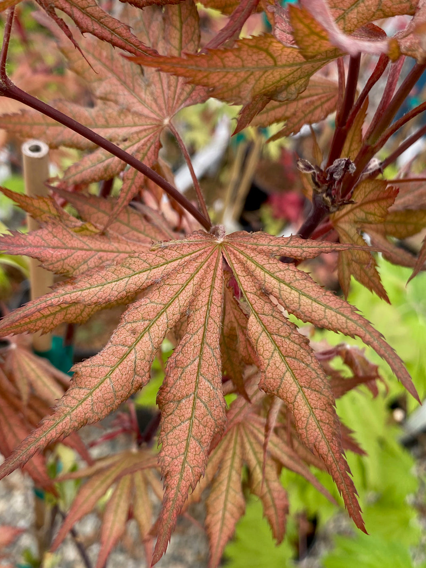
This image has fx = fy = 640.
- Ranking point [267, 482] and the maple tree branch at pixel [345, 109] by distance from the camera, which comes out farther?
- Point [267, 482]
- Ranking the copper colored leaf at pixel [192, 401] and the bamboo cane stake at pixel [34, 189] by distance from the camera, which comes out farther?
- The bamboo cane stake
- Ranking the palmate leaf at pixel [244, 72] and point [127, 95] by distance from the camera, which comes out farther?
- Point [127, 95]
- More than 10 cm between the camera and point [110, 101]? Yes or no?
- Yes
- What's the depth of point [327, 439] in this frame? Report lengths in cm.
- Approximately 15.6 cm
